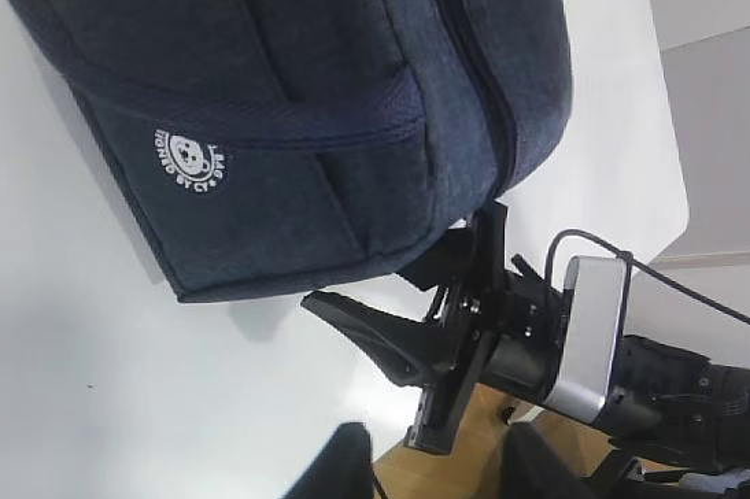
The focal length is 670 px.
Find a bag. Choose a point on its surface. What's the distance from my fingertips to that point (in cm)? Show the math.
Where the fingertips would meet: at (441, 494), depth ≈ 12.0 cm
Bag: at (314, 124), depth ≈ 21.2 cm
Forward = object depth − fingertip depth = 21.2 − 12.0 = 9.2 cm
Right of the fingertips ≈ -3.8 cm
Down from the fingertips ≈ -8.9 cm
Straight-line distance = √(forward² + right² + down²) = √(9.2² + (-3.8)² + (-8.9)²) = 13.4 cm
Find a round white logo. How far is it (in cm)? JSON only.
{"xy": [196, 165], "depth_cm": 28.6}
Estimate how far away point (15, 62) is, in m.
0.30
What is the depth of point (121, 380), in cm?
33.0
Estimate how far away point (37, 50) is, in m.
0.30
